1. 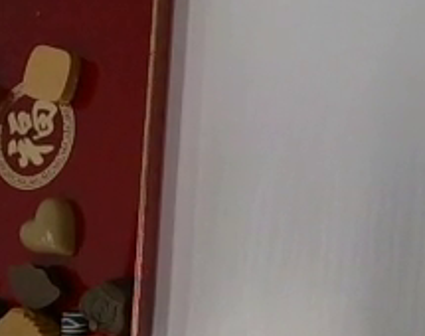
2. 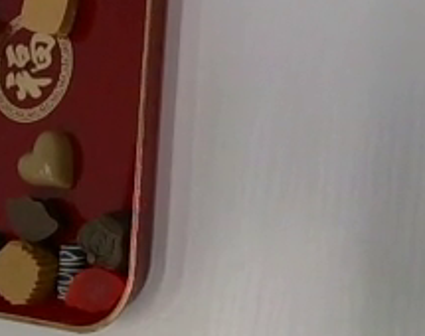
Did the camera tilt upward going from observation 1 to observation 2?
no
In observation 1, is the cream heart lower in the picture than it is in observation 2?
yes
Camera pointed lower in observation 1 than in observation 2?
no
